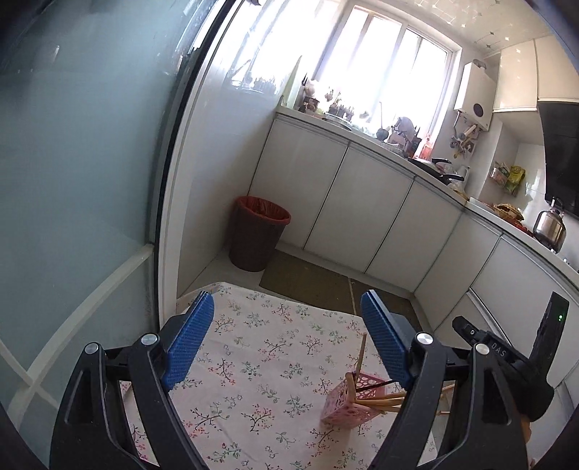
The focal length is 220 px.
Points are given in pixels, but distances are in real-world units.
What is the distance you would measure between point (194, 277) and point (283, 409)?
0.686m

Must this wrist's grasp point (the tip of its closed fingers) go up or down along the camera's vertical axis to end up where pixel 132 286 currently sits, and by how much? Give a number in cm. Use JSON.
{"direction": "down", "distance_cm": 3.8}

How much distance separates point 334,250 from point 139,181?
115.7 cm

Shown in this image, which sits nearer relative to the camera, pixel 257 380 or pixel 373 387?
pixel 373 387

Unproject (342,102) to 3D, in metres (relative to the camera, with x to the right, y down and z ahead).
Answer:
(0.410, -1.044, 1.467)

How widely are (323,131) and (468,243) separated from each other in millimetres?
991

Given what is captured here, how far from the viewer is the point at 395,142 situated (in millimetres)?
1422

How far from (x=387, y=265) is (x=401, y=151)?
82.0 cm

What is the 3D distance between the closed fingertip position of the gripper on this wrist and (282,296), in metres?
0.908

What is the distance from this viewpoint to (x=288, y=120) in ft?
3.364

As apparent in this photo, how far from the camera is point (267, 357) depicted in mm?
403

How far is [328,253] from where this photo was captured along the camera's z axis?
129.1cm

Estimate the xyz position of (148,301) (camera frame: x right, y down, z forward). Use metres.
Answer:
(-0.248, 0.114, 0.327)

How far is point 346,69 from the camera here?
54.79 inches

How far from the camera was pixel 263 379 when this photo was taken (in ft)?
1.160

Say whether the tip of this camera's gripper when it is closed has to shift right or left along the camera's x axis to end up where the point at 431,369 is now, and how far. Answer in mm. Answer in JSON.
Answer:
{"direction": "right", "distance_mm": 48}

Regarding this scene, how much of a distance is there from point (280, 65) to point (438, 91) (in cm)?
156.4

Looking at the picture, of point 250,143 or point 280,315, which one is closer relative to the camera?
point 280,315

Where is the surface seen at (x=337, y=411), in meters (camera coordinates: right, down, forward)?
(0.078, 0.286, 0.278)

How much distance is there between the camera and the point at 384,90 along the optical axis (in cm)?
141.0

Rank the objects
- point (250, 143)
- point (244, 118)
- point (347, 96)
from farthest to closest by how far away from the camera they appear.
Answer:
point (347, 96)
point (250, 143)
point (244, 118)

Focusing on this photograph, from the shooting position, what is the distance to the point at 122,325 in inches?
9.81

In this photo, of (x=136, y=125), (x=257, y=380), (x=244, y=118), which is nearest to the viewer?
(x=136, y=125)

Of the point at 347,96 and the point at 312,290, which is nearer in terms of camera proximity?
the point at 312,290

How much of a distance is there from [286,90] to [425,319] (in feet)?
4.858

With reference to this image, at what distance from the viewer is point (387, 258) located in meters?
1.246

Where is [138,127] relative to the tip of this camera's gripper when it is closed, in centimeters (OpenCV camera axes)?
(-15.6, -14.8, 4.1)
